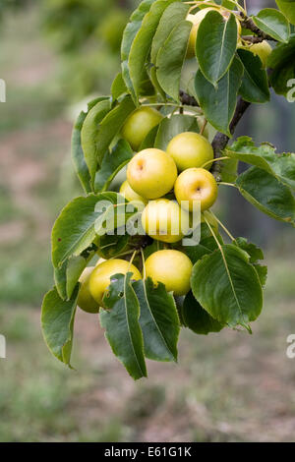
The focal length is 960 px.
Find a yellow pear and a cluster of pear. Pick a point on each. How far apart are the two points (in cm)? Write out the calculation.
Yellow pear: at (151, 173), depth ≈ 83.2 cm
Cluster of pear: at (158, 204), depth ≈ 84.7 cm
Gap across the image ≈ 2.7 cm
Depth gap = 84.7 - 83.2 = 1.5 cm
Distance = √(gap across the image² + depth gap²) = √(2.7² + 1.5²) = 3.1 cm
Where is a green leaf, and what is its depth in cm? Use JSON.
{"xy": [124, 325], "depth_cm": 83.7}
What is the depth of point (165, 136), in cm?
90.5
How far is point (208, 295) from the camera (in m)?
0.836
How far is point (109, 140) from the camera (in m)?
0.909
